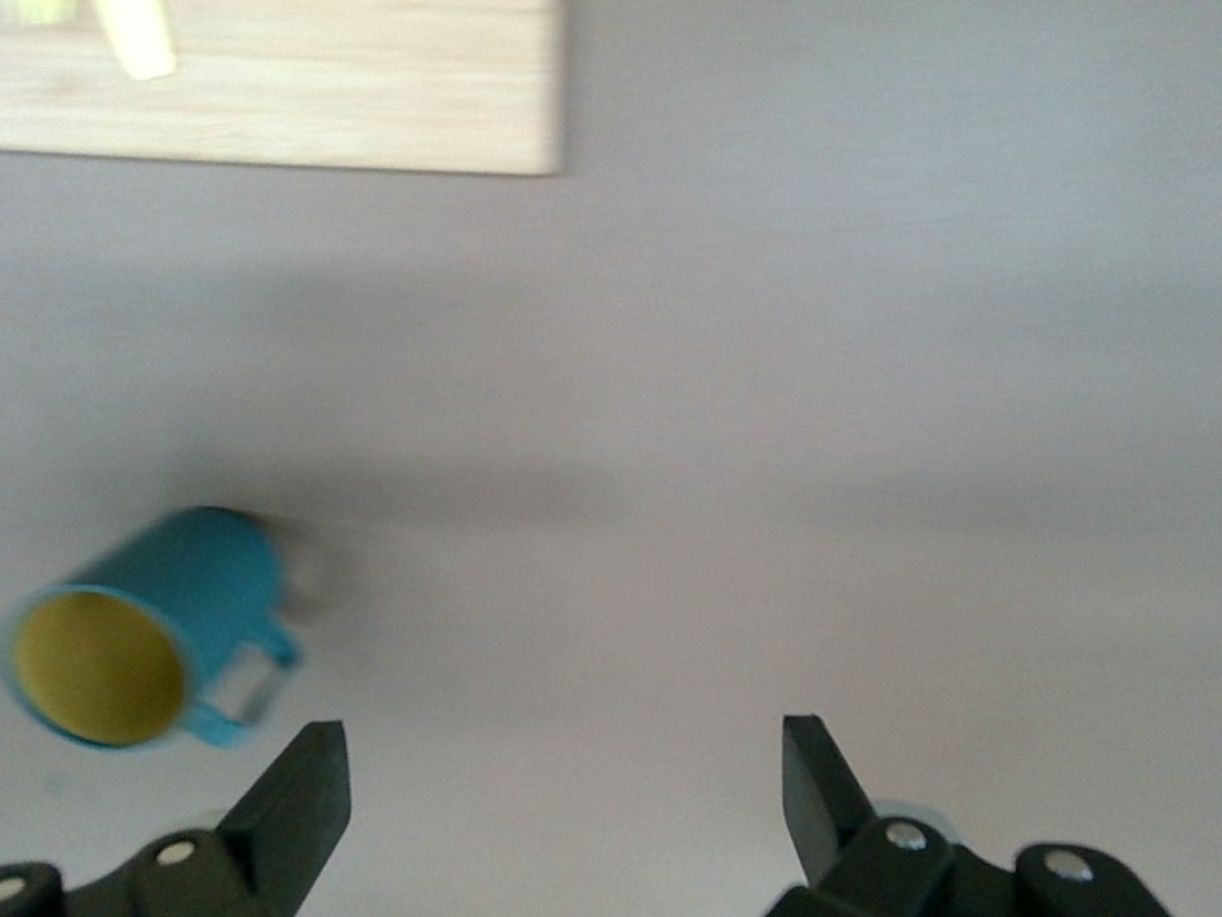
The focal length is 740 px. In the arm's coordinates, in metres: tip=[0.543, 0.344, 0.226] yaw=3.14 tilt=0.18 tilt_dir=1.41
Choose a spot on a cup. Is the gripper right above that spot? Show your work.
Cup: pixel (121, 650)
Spot straight below the gripper: (602, 451)
Offset right in the picture ≈ -0.233 m
Offset up in the picture ≈ -0.082 m
Picture right, in the arm's axes = (cos(yaw), sin(yaw)) = (cos(3.14), sin(3.14)) = (-1.000, 0.002)
Picture up, in the arm's axes = (-sin(yaw), cos(yaw)) = (-0.002, -1.000)
Move = offset right · picture right + offset up · picture up = -0.233 · (-1.000, 0.002) + (-0.082) · (-0.002, -1.000) = (0.233, 0.082) m
Goal = tip + move = (0.543, 0.344) + (0.233, 0.082) = (0.776, 0.426) m
Length of the move = √(0.233² + 0.082²) = 0.247 m
Lined up (within 0.02 m)? 0.247 ≥ 0.02, so no
